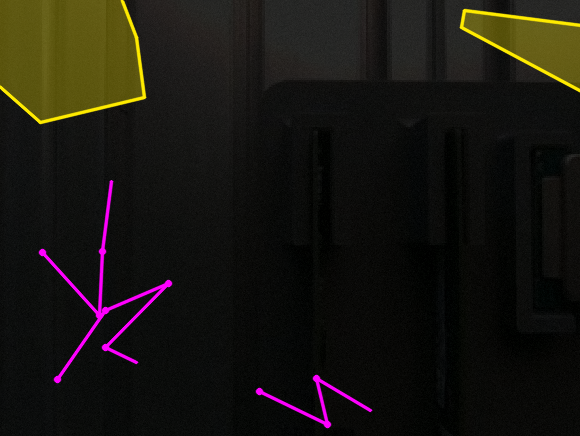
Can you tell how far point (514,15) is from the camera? Its depth is about 19.5cm.
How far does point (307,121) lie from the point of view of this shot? 16.4cm or so.
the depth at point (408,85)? 18.7cm.
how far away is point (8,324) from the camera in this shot Around 18.5cm.
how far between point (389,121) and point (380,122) Around 0.3cm.
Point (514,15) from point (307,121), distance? About 8.4cm apart.
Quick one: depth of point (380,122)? 18.5cm from the camera.
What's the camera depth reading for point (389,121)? That's 18.5cm.
